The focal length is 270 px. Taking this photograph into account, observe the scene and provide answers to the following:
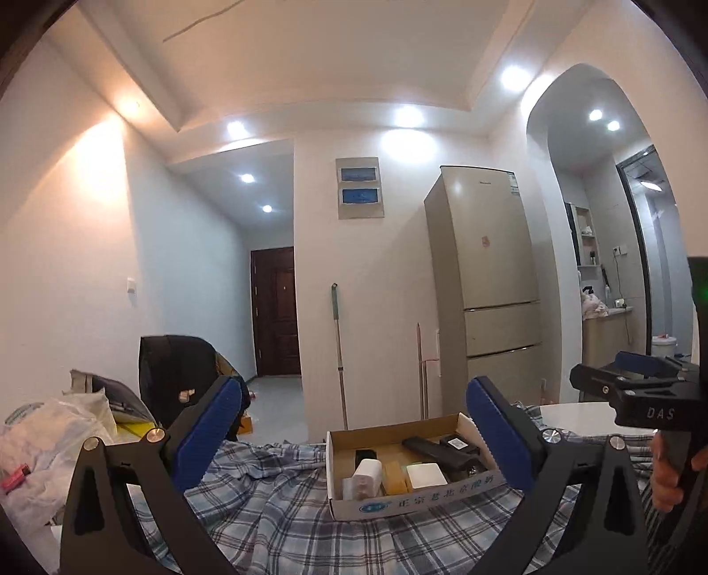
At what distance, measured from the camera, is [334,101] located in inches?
62.51

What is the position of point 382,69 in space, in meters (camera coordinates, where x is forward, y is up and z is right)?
(1.419, 1.634, 0.205)

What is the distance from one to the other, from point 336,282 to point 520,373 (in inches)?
51.23

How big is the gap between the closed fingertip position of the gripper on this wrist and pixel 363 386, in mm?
1705

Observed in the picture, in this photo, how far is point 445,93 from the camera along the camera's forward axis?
1609mm

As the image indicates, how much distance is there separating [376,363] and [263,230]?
3.50 m

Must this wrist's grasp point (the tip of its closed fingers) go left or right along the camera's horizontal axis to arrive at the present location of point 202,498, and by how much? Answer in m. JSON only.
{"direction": "left", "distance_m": 0.186}

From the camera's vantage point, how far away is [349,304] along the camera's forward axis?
180.3cm

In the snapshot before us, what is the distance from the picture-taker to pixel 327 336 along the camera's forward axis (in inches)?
69.99

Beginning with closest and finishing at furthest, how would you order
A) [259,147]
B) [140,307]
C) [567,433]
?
[567,433] → [140,307] → [259,147]

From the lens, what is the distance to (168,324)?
6.592 feet

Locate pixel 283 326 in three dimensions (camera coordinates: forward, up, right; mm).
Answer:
(4355, -448, -1145)

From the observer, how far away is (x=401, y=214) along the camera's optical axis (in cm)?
186.2

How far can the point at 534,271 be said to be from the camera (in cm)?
134.0

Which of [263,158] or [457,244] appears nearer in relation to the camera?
[457,244]

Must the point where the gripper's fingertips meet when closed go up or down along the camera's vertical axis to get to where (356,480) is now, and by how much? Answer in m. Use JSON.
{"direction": "down", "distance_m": 0.163}

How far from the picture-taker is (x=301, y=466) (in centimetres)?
35.9

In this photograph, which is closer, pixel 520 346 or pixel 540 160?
pixel 520 346

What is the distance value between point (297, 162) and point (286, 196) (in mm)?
1323

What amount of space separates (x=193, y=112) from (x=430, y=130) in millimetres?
1985

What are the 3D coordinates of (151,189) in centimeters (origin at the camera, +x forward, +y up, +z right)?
(170.2, 93.0, -171.5)

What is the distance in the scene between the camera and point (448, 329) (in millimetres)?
1595

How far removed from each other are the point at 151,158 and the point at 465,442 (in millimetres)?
2689

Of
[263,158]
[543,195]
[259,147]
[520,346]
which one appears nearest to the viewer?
[520,346]

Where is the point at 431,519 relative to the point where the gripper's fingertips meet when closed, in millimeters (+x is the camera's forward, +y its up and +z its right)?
(95, -217, 89)

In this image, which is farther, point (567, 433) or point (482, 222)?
point (482, 222)

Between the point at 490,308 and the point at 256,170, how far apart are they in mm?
2425
